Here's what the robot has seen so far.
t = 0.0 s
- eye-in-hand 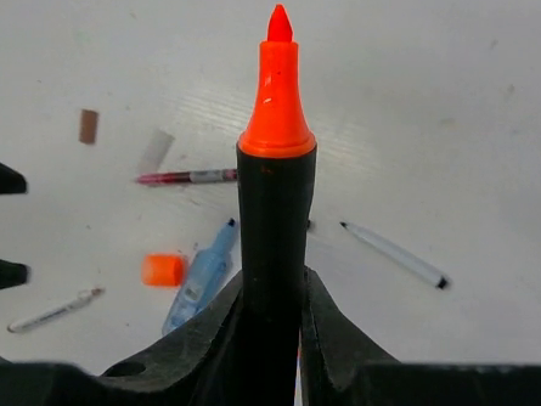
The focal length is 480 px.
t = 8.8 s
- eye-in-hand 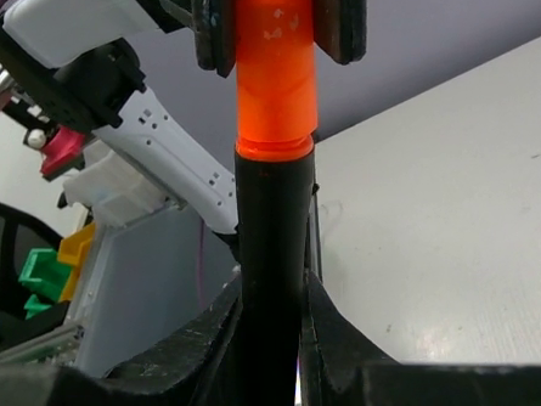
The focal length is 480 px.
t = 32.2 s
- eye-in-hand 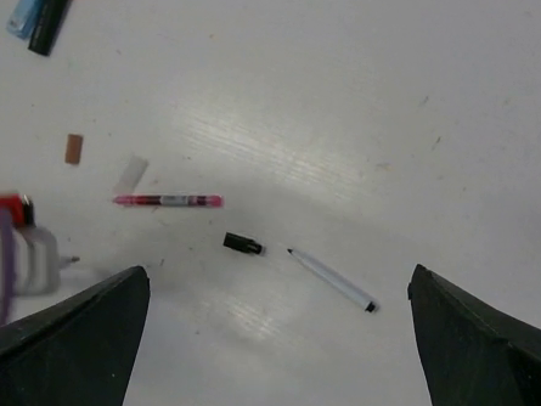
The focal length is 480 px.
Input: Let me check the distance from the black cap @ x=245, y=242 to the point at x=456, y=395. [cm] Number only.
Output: 32.4
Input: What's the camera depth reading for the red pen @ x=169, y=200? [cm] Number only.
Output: 45.5
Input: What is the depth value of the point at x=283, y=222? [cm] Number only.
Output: 41.9
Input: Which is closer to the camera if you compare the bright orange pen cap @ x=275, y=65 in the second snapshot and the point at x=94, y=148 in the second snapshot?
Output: bright orange pen cap @ x=275, y=65 in the second snapshot
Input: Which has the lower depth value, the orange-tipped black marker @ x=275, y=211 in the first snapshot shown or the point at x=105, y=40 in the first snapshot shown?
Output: orange-tipped black marker @ x=275, y=211 in the first snapshot shown
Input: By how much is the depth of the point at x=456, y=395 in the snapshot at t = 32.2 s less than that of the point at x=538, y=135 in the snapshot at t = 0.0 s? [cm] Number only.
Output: 21.8
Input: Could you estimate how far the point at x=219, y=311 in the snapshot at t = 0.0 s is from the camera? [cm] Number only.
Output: 10.4
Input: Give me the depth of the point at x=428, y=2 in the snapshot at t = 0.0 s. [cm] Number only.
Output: 35.7
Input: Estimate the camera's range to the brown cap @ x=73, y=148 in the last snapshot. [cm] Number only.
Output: 50.8
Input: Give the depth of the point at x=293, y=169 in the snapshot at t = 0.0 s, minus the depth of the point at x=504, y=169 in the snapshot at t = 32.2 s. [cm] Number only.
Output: -26.3
